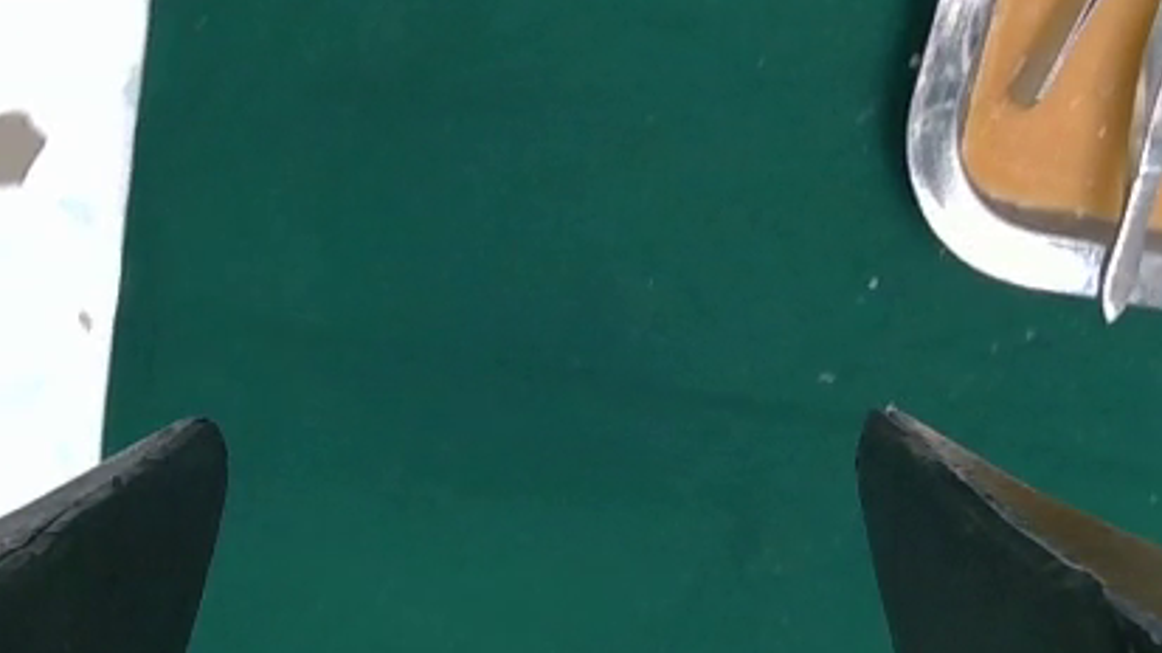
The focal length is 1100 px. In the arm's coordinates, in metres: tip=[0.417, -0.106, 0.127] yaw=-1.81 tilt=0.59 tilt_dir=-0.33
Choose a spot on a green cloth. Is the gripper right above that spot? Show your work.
Green cloth: at (538, 260)
Going straight down, the gripper lands at: (531, 238)
Offset right in the picture ≈ 0.002 m
Offset up in the picture ≈ -0.005 m
Picture right, in the arm's axes = (cos(yaw), sin(yaw)) = (cos(-1.81), sin(-1.81)) = (-0.237, -0.972)
Picture up, in the arm's axes = (-sin(yaw), cos(yaw)) = (0.972, -0.237)
Move = offset right × picture right + offset up × picture up = 0.002 × (-0.237, -0.972) + (-0.005) × (0.972, -0.237) = (-0.005, -0.001) m
Target = tip + move = (0.417, -0.106) + (-0.005, -0.001) = (0.412, -0.107) m
Length of the move = √((-0.005)² + (-0.001)²) = 0.005 m
Lined up (within 0.02 m)? 0.005 < 0.02, so yes
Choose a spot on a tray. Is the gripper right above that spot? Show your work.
Tray: at (1019, 184)
Going straight down, the gripper lands at: (531, 238)
Offset right in the picture ≈ 0.113 m
Offset up in the picture ≈ 0.013 m
Picture right, in the arm's axes = (cos(yaw), sin(yaw)) = (cos(-1.81), sin(-1.81)) = (-0.237, -0.972)
Picture up, in the arm's axes = (-sin(yaw), cos(yaw)) = (0.972, -0.237)
Move = offset right × picture right + offset up × picture up = 0.113 × (-0.237, -0.972) + 0.013 × (0.972, -0.237) = (-0.014, -0.113) m
Target = tip + move = (0.417, -0.106) + (-0.014, -0.113) = (0.403, -0.219) m
Length of the move = √((-0.014)² + (-0.113)²) = 0.114 m
Lined up (within 0.02 m)? 0.114 ≥ 0.02, so no
